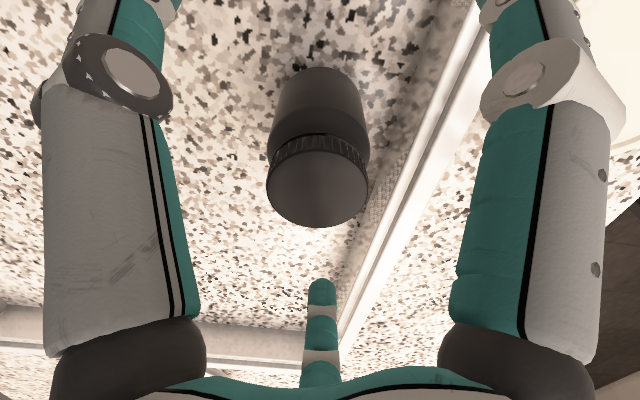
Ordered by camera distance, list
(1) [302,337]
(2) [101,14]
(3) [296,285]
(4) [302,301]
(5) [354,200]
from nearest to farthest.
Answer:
(2) [101,14]
(5) [354,200]
(3) [296,285]
(4) [302,301]
(1) [302,337]

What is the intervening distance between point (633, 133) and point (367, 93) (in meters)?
0.14

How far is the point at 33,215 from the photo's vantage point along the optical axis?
277 millimetres

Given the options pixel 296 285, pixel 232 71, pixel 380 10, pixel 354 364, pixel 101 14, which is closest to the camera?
pixel 101 14

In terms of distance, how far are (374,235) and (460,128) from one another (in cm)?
9.9

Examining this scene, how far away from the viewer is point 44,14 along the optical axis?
17.1 centimetres

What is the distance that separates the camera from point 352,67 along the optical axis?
188mm

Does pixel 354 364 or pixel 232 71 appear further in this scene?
pixel 354 364

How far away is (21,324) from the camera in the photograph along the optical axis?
36.7cm

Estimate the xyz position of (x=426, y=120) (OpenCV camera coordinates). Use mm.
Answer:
(58, -43, 167)

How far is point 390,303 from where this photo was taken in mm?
367

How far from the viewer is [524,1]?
0.07m

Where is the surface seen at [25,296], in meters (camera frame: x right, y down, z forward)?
(-0.353, 0.116, 0.369)

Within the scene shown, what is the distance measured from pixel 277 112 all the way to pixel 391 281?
24.2 centimetres

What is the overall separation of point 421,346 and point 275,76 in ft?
1.38

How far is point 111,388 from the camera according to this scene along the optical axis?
3.6 cm

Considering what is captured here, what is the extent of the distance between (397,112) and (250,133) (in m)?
0.10

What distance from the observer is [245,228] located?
284 mm

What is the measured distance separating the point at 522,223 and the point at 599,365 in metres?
3.82

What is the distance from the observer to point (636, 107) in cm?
14.6

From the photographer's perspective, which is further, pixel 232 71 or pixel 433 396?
pixel 232 71

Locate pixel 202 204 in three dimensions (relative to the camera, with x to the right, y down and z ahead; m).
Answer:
(-0.101, 0.004, 0.265)

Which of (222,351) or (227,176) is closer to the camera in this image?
(227,176)
